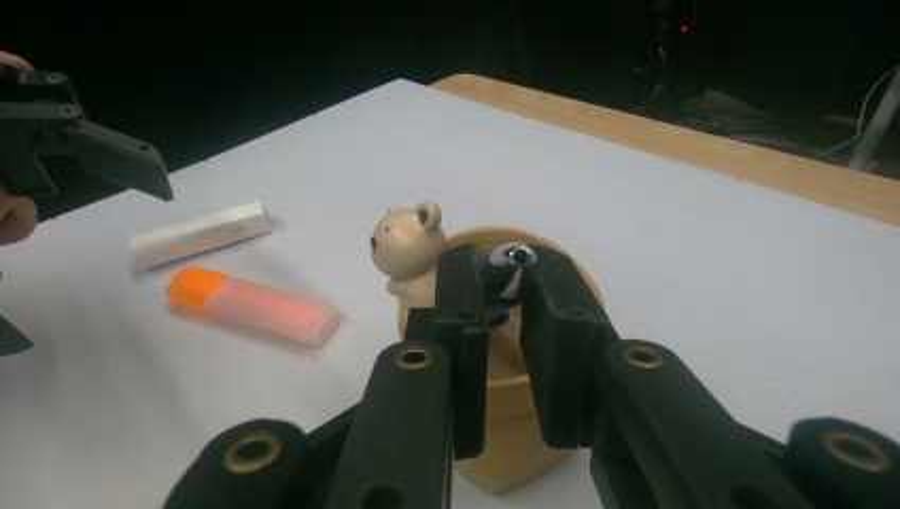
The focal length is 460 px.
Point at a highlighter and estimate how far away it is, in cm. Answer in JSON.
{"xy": [255, 308], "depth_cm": 26.1}
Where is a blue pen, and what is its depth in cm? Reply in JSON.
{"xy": [506, 259], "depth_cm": 9.8}
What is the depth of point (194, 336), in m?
0.269
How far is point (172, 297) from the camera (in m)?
0.282
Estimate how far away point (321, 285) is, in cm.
29.2
